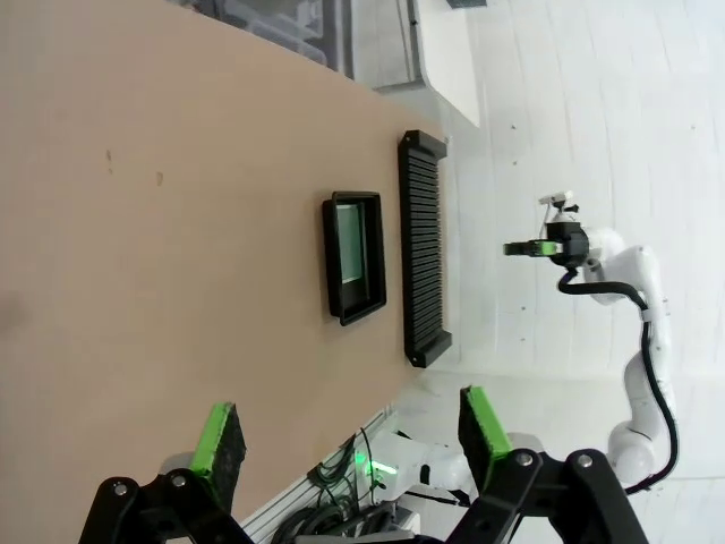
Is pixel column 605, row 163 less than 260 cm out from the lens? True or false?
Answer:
True.
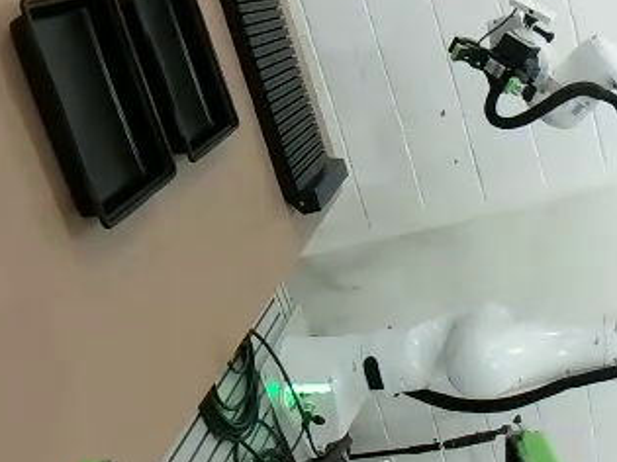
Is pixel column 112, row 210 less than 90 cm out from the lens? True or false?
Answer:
True.
